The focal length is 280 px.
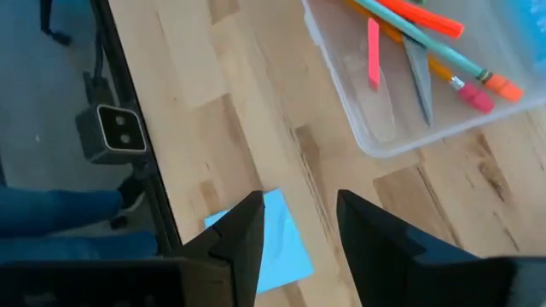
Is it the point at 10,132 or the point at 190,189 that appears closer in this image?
the point at 190,189

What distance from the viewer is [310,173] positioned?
0.784 ft

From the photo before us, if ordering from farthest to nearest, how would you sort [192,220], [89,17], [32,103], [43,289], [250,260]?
1. [32,103]
2. [89,17]
3. [192,220]
4. [250,260]
5. [43,289]

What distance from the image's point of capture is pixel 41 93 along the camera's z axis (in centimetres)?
110.3

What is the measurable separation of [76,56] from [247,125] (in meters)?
1.132

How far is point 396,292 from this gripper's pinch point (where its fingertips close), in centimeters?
5.1

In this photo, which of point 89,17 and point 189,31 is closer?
point 189,31

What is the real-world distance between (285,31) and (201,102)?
0.340 feet

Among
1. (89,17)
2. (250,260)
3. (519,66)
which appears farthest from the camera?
(89,17)

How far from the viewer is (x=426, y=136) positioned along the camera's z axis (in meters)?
0.217

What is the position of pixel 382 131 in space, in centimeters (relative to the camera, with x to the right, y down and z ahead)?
(8.7, -1.9, 22.6)

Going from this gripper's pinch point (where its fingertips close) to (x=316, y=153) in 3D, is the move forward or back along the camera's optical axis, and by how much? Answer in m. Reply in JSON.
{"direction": "forward", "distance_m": 0.129}

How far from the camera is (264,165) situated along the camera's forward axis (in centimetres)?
25.0

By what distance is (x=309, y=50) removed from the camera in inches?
9.64

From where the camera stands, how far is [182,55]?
0.277 metres

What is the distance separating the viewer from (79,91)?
103.1 cm

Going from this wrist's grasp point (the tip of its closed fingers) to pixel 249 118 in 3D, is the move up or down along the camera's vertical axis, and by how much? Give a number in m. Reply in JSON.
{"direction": "up", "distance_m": 0.052}

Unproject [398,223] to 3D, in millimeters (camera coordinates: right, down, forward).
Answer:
(33, 19, 75)

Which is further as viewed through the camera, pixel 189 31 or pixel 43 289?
pixel 189 31

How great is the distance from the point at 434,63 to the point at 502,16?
0.058 m

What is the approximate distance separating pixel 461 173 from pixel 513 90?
68 mm

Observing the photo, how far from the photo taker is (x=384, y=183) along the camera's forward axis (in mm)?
224

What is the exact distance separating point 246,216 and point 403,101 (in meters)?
0.192

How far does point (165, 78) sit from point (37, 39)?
1269 mm

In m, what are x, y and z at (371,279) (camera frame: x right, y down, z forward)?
(0.026, 0.034, 0.076)

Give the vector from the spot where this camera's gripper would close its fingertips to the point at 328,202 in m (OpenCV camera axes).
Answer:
(0.033, 0.022, 0.125)

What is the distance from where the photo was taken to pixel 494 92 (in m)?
0.203
